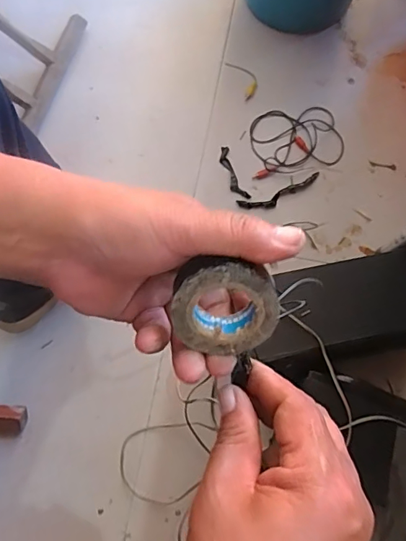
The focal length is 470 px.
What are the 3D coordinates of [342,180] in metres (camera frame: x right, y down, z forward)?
(0.241, -0.157, 0.806)

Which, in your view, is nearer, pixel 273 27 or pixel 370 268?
pixel 370 268

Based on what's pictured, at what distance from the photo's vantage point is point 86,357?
76.2 centimetres

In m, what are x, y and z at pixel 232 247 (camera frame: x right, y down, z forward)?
(0.014, -0.011, 0.226)

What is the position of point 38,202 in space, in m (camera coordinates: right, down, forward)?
(-0.084, -0.035, 0.235)

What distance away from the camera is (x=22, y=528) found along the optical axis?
69.5cm

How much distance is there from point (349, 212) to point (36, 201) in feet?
2.15

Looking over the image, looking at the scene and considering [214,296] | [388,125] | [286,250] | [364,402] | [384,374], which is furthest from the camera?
[388,125]

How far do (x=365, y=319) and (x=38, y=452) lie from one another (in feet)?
1.67

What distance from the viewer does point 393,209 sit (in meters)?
0.79

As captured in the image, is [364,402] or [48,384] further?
[48,384]

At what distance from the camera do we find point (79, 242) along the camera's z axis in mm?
237

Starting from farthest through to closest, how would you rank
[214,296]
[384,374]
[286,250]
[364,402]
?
[384,374] → [364,402] → [214,296] → [286,250]

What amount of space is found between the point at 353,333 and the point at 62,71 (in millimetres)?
676

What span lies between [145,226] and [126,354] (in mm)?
561

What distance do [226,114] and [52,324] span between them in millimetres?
474

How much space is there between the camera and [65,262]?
9.62 inches

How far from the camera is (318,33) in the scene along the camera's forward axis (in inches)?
33.80

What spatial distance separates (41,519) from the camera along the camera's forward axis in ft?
2.29

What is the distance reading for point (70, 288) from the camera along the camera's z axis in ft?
0.82

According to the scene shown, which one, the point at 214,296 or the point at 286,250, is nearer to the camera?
the point at 286,250

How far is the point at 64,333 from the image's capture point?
30.18 inches

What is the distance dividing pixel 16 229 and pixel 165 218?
0.08 meters
